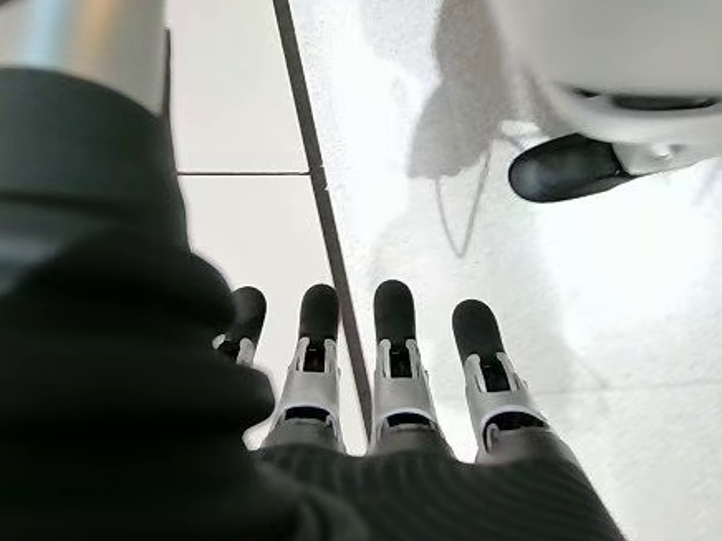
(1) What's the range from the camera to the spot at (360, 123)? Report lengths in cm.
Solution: about 63.6 centimeters
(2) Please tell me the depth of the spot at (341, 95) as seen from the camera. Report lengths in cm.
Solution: about 63.6 centimeters
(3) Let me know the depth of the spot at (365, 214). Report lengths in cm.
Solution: about 65.2 centimeters
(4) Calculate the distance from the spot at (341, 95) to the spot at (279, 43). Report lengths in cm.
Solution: about 10.3 centimeters
